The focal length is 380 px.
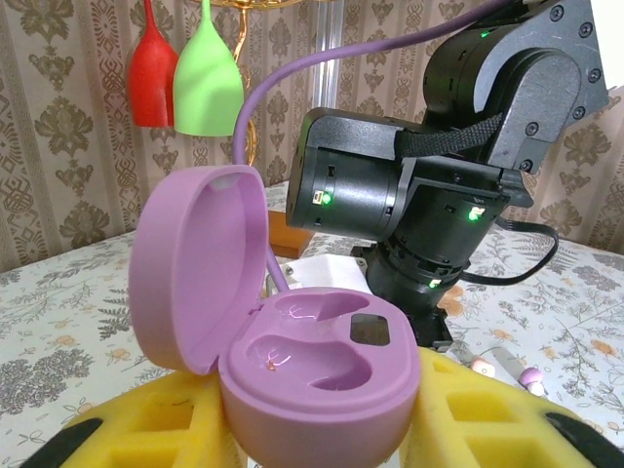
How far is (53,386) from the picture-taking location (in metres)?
0.306

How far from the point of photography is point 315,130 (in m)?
0.195

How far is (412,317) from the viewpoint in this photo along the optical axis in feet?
0.873

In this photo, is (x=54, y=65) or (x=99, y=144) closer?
(x=54, y=65)

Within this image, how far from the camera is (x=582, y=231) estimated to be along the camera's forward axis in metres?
0.696

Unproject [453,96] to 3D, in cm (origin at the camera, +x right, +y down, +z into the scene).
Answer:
(7.4, -7.4, 20.3)

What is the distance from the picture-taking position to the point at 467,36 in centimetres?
20.7

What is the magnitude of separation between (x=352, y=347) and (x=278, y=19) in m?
0.799

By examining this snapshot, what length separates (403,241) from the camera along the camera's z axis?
240 mm

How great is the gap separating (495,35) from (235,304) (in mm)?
178

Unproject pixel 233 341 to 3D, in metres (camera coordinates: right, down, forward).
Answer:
(-0.017, 0.022, 0.077)

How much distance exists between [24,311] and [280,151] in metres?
0.581

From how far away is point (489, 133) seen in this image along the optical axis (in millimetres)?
186

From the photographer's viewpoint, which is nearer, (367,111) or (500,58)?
(500,58)

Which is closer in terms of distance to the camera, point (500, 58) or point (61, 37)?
point (500, 58)

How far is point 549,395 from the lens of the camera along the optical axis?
33.6cm

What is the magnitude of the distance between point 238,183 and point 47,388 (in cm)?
32.0

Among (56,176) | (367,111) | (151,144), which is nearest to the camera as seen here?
(56,176)

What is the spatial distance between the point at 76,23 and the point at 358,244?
469 mm

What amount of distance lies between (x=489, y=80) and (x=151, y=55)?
42.4 cm

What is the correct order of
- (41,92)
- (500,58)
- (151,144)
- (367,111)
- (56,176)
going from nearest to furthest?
1. (500,58)
2. (41,92)
3. (56,176)
4. (151,144)
5. (367,111)

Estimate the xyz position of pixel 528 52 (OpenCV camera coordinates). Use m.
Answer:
(0.099, -0.085, 0.174)

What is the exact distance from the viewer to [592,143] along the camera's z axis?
64.7cm
